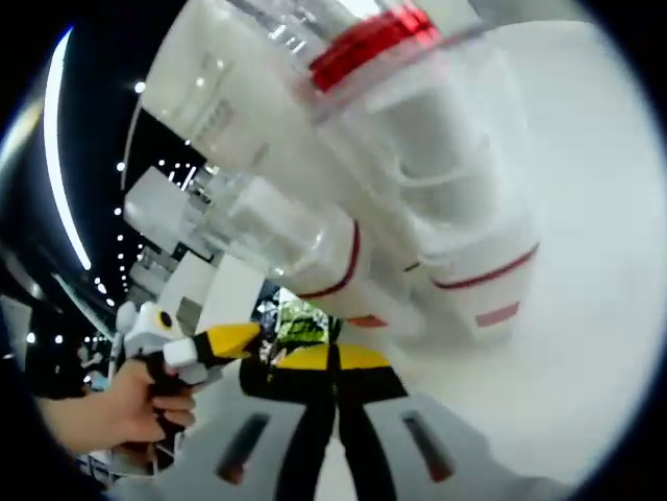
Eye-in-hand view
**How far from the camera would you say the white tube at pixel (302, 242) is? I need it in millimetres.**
About 58 millimetres from the camera.

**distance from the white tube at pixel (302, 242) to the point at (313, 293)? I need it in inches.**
Around 0.8 inches, point to point.

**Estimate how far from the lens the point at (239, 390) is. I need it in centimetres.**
18.9 centimetres, roughly.

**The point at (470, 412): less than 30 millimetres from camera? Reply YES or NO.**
NO

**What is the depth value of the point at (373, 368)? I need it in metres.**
It's about 0.079 metres away.

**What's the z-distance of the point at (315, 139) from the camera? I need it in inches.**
Somewhere near 2.4 inches.

